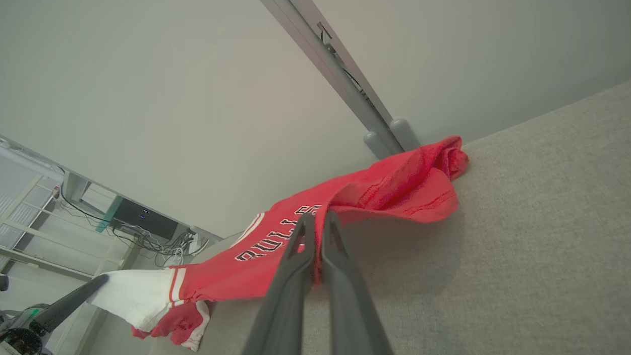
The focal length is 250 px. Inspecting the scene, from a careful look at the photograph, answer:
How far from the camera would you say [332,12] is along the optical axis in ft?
1.471

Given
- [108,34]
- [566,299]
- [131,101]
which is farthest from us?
[131,101]

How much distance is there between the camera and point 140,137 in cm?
75.6

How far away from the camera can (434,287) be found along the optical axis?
210 mm

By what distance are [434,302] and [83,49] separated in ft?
2.750

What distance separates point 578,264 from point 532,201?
6.0 cm

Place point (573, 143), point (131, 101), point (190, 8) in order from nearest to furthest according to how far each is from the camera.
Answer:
point (573, 143)
point (190, 8)
point (131, 101)

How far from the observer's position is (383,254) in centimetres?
26.3

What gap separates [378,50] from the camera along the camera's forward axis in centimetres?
48.0

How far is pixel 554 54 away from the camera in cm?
42.6

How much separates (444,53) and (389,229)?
371 mm

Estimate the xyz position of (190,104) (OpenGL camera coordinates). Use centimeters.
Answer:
(-31.8, 18.5, -64.4)

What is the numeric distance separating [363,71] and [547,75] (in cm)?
33.6

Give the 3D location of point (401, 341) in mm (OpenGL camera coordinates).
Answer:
(73, -139, -199)

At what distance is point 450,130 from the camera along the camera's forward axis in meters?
0.581

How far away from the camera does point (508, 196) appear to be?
22.0 cm

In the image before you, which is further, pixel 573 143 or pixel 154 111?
pixel 154 111

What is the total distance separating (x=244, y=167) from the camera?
791 mm

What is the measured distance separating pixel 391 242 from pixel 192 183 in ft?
2.695

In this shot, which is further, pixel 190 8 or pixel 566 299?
pixel 190 8

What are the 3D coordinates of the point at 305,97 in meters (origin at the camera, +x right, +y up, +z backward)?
(-0.022, 0.182, -0.579)

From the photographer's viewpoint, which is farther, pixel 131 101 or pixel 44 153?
pixel 44 153

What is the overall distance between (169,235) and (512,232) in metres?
2.094
